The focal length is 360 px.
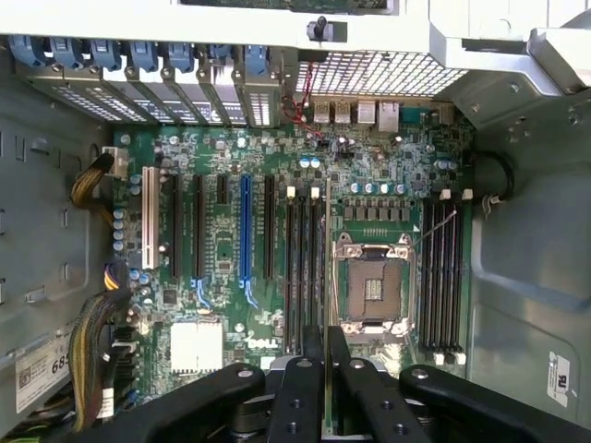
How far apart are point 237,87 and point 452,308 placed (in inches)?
10.53

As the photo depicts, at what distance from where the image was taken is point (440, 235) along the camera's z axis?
12.99 inches

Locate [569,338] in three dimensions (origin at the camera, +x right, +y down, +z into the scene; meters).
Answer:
(0.169, 0.069, 0.221)

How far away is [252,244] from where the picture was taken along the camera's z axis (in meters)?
0.323

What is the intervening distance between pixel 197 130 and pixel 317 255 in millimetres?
152

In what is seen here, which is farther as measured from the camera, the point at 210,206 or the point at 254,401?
the point at 210,206

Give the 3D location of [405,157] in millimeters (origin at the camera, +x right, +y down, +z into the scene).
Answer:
(100, -62, 328)

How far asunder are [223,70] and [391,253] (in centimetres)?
20.9

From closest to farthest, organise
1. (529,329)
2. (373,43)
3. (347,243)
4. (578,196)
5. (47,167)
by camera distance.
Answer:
(373,43)
(578,196)
(47,167)
(529,329)
(347,243)

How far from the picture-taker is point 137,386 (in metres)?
0.322

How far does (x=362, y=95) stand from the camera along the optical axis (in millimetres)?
285

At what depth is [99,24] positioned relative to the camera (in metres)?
0.164

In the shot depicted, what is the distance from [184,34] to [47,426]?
0.283 metres

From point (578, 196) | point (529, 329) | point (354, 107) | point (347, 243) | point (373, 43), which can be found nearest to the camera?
point (373, 43)

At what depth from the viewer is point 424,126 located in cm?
32.8

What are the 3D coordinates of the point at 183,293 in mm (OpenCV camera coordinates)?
(-99, 60, 322)

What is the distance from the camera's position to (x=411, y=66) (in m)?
0.226

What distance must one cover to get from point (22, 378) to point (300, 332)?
20.1 centimetres

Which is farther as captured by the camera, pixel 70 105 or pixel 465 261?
pixel 465 261

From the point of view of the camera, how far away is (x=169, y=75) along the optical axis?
208mm

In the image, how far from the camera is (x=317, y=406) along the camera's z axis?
0.275ft

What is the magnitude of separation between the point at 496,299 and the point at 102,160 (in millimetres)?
325

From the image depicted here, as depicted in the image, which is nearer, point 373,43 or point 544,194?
point 373,43
